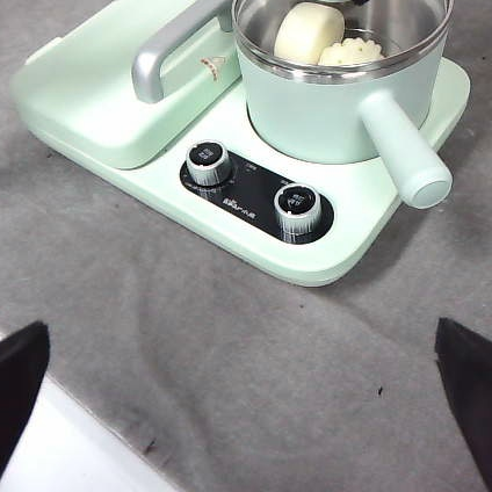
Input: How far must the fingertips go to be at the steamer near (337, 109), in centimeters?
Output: 26.6 cm in a straight line.
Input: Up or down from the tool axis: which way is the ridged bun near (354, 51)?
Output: The gripper should go up.
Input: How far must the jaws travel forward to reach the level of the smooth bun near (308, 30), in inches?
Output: Estimated 12.8 in.
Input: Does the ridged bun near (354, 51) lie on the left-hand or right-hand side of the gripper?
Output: Looks like right.
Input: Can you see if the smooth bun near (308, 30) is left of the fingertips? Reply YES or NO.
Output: NO
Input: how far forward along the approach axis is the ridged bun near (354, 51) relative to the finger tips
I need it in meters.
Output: 0.314 m ahead.
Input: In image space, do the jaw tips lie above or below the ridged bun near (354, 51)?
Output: The jaw tips appear below the ridged bun near (354, 51) in the camera image.
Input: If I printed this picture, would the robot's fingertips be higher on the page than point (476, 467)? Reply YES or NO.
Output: YES.
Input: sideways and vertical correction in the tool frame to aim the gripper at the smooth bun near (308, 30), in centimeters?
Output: Shift 5.1 cm right and 5.6 cm up.
